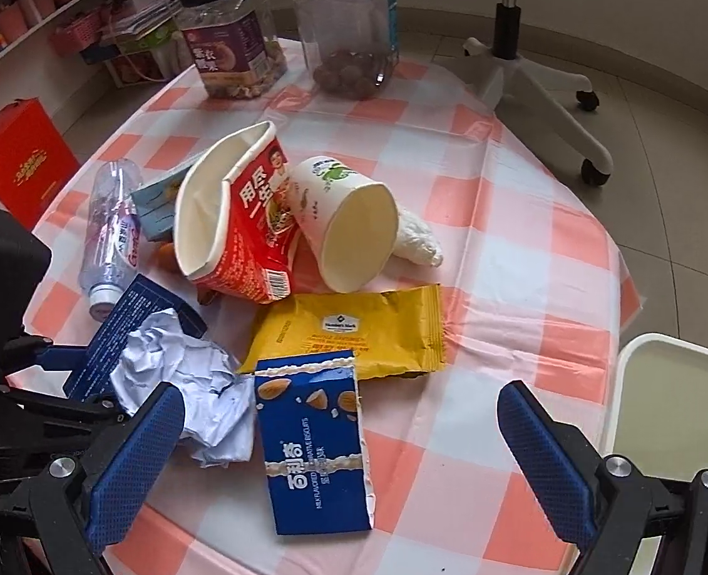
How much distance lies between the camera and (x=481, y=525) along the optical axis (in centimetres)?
18.7

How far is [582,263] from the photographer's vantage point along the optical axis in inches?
10.63

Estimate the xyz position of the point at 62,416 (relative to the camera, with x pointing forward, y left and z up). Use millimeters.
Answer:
(141, 141, -64)

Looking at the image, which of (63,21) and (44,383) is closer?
(44,383)

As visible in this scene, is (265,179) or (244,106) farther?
(244,106)

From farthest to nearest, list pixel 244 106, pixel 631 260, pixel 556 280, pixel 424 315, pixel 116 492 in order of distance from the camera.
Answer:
1. pixel 631 260
2. pixel 244 106
3. pixel 556 280
4. pixel 424 315
5. pixel 116 492

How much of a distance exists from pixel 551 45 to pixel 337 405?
126.4 cm

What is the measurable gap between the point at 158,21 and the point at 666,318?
1534 mm

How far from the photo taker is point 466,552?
7.07 inches

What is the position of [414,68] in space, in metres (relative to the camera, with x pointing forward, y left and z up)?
(0.445, -0.081, 0.287)

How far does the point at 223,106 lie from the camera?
439 mm

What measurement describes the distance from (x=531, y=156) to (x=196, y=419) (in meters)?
0.37

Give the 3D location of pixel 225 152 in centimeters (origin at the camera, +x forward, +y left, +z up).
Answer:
(24.7, 8.9, 9.4)

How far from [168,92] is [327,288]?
465 millimetres

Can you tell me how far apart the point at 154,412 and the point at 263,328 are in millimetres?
161

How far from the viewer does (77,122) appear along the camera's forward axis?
3.593 feet

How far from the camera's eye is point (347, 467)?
0.19m

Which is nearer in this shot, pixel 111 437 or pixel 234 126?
pixel 111 437

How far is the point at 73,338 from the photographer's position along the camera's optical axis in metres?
0.28

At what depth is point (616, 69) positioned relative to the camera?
876 mm

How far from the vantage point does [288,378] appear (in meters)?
0.20

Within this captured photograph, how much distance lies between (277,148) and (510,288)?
0.20 m

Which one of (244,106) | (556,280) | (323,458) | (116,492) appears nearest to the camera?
(116,492)
